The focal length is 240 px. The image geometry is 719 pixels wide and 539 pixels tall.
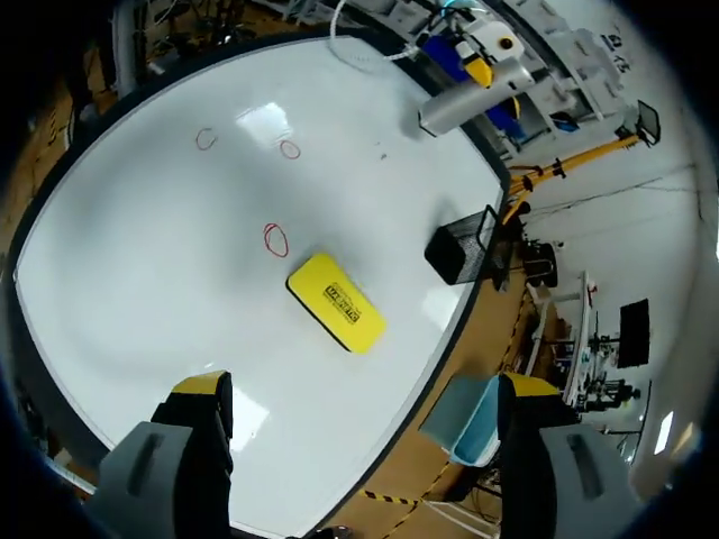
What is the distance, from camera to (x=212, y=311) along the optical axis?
193mm

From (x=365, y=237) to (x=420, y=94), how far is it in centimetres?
42.8

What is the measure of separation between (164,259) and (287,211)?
0.478 feet

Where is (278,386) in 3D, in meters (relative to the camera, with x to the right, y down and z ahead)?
(-0.089, 0.114, 0.211)

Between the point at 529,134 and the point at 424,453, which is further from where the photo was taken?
the point at 529,134

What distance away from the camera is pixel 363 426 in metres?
0.249

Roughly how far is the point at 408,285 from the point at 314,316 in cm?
13.7

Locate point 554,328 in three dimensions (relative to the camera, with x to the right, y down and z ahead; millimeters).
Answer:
(2829, 800, 2647)

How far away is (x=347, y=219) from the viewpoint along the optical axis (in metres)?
0.283

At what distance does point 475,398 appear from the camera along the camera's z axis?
1.094 meters

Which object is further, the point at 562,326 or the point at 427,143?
the point at 562,326

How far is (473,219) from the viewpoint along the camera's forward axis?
0.942ft

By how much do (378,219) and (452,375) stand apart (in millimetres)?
1442

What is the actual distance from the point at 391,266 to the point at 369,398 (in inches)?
6.60

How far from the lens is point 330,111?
0.978ft

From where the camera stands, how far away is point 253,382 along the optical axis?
20.0 centimetres

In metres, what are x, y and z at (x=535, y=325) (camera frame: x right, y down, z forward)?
(1.966, 0.579, 2.185)

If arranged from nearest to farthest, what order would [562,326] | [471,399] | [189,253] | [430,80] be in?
[189,253]
[430,80]
[471,399]
[562,326]

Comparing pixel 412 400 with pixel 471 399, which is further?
pixel 471 399

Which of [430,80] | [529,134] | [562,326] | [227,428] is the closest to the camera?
[227,428]

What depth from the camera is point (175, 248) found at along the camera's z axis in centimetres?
18.0

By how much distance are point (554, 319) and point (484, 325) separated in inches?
85.72

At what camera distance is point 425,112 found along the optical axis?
285 millimetres
